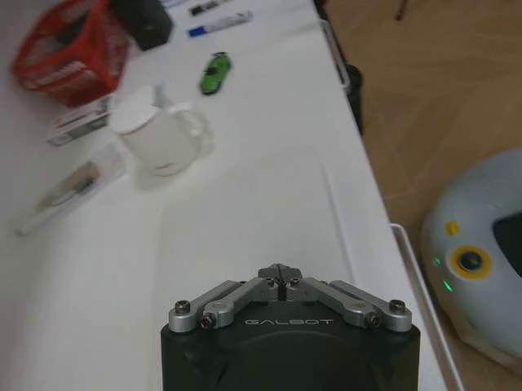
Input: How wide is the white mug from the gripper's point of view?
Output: 103 mm
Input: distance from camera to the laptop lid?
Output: Approximately 372 mm.
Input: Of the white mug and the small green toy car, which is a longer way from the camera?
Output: The small green toy car is farther.
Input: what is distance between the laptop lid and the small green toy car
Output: It's about 301 mm.
